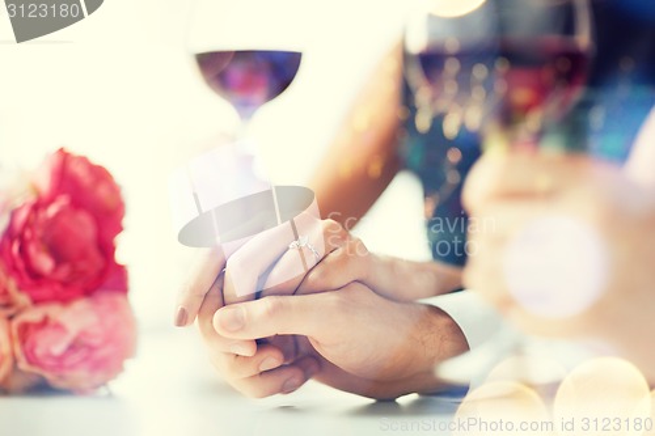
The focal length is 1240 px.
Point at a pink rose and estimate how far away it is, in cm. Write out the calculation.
Location: (76, 341)
Opposite edges: (15, 351), (135, 330)
Span in the image = sqrt((135 - 15)**2 + (351 - 330)**2) = 122 px
True span ~ 8.9 cm
Distance = focal length * true span / span in the image = 1240 * 8.9 / 122 = 90.5 cm
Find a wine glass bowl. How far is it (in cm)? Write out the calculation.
Location: (249, 76)
Opposite edges: (203, 76), (295, 75)
Span in the image = sqrt((295 - 203)**2 + (76 - 75)**2) = 92 px
True span ~ 6.7 cm
Distance = focal length * true span / span in the image = 1240 * 6.7 / 92 = 90.3 cm
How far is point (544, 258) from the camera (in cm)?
94.6
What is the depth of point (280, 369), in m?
0.870
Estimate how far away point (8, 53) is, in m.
1.068
